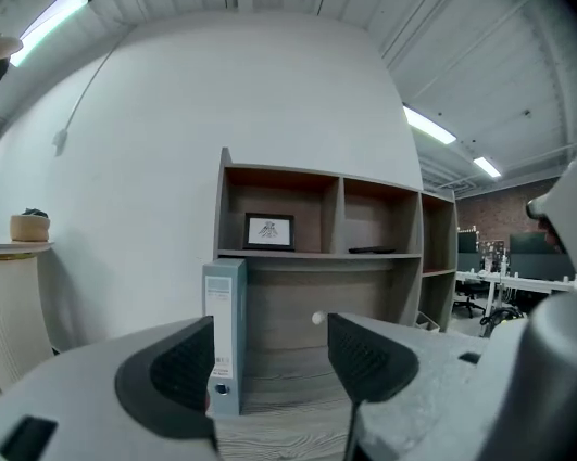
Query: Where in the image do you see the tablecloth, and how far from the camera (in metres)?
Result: This photo doesn't show any tablecloth.
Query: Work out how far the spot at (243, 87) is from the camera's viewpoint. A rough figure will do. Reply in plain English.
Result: The spot at (243, 87) has a depth from the camera of 0.53 m.
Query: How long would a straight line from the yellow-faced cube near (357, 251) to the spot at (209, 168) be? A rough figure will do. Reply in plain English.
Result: I don't see any yellow-faced cube in this image.
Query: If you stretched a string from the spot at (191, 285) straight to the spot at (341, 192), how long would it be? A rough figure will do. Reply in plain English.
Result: The distance separating the spot at (191, 285) and the spot at (341, 192) is roughly 0.52 m.
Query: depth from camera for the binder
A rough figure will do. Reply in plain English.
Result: The range from the camera to the binder is 0.22 m.
